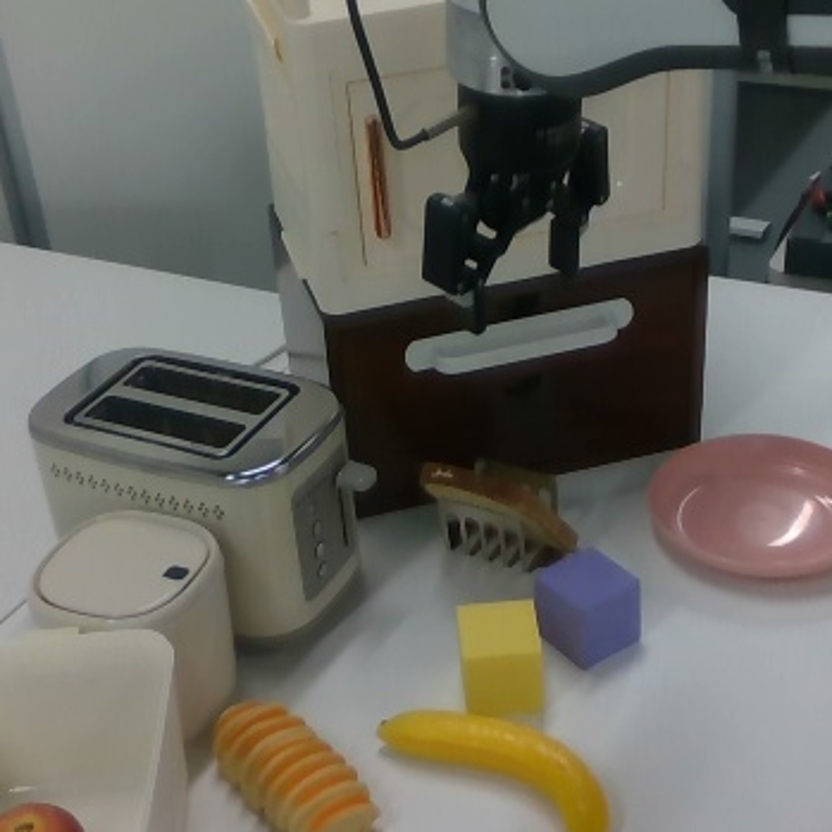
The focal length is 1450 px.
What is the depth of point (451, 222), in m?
0.877
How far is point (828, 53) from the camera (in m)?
0.637
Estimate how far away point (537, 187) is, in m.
0.915
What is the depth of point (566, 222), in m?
0.973
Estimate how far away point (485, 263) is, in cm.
91.1
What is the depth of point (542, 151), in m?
0.865
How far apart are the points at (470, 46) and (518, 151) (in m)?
0.071
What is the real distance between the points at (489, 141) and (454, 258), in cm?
7.3
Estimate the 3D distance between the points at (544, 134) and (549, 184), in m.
0.058
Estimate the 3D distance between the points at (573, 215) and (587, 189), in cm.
2.7
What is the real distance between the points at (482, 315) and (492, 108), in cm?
14.4
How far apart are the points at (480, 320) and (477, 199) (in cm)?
8.6
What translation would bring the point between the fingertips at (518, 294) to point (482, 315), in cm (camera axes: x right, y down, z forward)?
-2.7, 1.7, -3.8
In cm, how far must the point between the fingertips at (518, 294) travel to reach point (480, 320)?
5.1
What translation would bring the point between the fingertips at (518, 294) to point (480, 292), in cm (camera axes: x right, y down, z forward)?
-2.9, 0.3, -5.2
